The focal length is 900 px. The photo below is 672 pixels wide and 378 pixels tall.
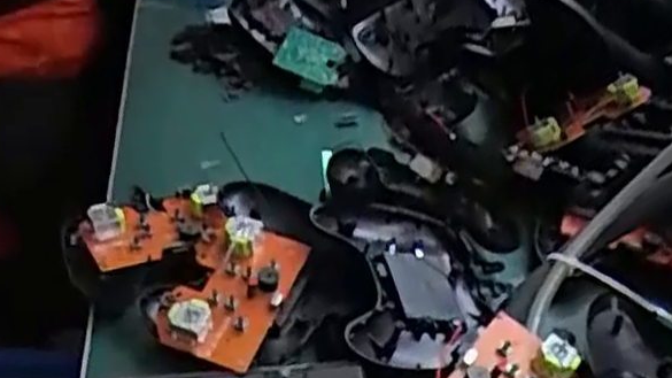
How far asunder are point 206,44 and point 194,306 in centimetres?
46.9

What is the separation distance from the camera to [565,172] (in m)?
0.632

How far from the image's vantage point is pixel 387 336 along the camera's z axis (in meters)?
0.460

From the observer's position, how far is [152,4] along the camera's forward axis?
41.20 inches

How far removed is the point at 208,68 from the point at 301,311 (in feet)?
1.341

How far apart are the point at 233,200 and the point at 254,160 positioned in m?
0.263

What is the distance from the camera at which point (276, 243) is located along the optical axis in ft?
1.712

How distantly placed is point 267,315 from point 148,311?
0.221 feet

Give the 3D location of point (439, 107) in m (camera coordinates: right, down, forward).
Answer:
(0.091, -0.072, 0.800)

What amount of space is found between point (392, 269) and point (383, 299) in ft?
0.112

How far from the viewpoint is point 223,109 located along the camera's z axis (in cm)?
82.3

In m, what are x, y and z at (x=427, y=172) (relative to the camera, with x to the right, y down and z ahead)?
(0.062, -0.011, 0.611)

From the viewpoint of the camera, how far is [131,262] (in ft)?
1.750

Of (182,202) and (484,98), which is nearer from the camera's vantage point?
(182,202)

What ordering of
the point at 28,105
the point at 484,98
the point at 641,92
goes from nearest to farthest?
the point at 641,92
the point at 484,98
the point at 28,105

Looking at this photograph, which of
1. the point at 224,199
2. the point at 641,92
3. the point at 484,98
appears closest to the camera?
the point at 224,199

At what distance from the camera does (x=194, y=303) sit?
47.4 centimetres

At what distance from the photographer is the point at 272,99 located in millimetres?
823

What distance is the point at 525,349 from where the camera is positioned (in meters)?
0.462

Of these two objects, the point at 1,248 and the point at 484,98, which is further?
the point at 1,248

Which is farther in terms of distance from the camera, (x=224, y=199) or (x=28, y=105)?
(x=28, y=105)

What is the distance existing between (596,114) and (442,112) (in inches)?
6.36

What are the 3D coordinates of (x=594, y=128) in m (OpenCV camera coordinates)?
(0.189, -0.044, 0.666)
